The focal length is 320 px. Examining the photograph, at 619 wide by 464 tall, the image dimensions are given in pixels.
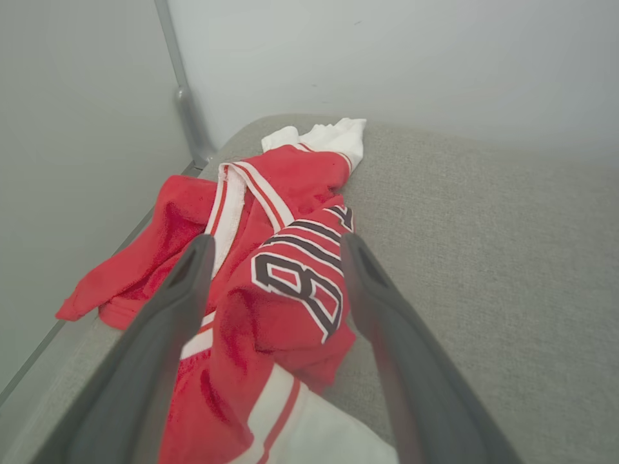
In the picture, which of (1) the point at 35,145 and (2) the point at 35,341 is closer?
(1) the point at 35,145

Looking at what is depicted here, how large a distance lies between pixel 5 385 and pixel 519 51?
86.1 cm

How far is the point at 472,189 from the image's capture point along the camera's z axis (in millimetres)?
301

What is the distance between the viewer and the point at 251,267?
0.161 metres

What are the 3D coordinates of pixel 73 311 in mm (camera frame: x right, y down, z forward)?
(-187, 63, 237)

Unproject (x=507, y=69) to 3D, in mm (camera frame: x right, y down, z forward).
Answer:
(279, -229, 445)

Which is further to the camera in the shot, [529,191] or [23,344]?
[23,344]

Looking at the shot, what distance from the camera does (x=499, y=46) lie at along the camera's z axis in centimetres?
42.8

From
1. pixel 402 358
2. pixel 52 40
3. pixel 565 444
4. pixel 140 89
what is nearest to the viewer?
pixel 402 358

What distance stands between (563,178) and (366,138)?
0.201 meters

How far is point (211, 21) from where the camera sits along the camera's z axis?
1.697 ft

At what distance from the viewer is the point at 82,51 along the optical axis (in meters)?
0.396

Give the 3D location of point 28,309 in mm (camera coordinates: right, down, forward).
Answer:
(-406, 113, 424)

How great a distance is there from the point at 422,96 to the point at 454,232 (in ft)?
1.101

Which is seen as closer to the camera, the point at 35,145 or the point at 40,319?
the point at 35,145

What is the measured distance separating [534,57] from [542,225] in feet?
0.978

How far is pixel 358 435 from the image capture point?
0.464ft

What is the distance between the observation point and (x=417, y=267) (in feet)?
0.796

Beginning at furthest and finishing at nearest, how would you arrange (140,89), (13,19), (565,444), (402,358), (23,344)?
(140,89), (23,344), (13,19), (565,444), (402,358)

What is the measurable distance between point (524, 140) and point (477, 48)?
0.565 feet

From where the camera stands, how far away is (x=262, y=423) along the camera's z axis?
0.134m

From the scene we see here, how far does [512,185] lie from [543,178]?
4.0 cm

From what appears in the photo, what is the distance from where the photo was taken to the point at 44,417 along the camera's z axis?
195 millimetres
